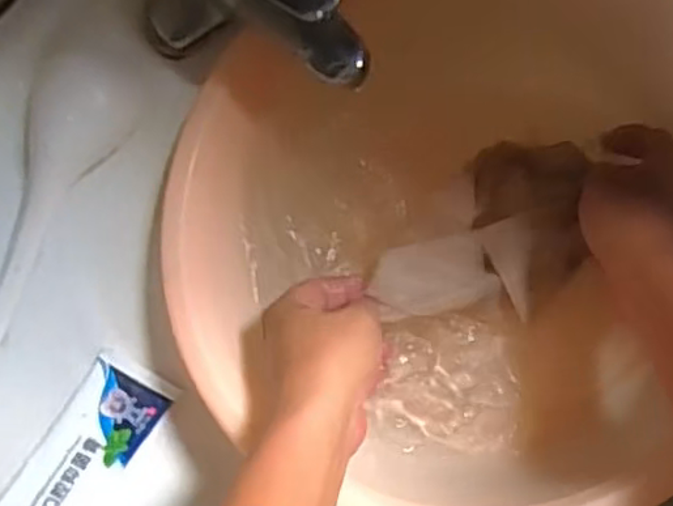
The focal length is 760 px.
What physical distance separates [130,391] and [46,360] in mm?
53

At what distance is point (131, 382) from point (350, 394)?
0.176 metres

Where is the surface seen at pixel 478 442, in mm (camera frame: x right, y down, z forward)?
(97, 130, 496)

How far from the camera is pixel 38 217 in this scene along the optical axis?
20.11 inches

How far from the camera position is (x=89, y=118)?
50.7cm

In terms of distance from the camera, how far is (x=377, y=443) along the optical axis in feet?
1.642

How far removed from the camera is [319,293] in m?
0.486

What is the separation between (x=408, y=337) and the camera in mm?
507

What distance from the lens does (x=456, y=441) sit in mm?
499

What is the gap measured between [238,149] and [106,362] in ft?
0.514

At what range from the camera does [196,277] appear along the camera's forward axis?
47.6 cm

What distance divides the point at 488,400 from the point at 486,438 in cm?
2.6

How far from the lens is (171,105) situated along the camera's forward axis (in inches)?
20.17

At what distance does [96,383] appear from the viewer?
0.503 metres

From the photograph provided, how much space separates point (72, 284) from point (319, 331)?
0.177 metres

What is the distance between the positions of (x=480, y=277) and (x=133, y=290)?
0.219 meters

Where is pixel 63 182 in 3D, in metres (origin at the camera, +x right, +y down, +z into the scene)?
(-0.157, -0.037, 0.509)

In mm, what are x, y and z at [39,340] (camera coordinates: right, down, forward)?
(-177, 59, 512)
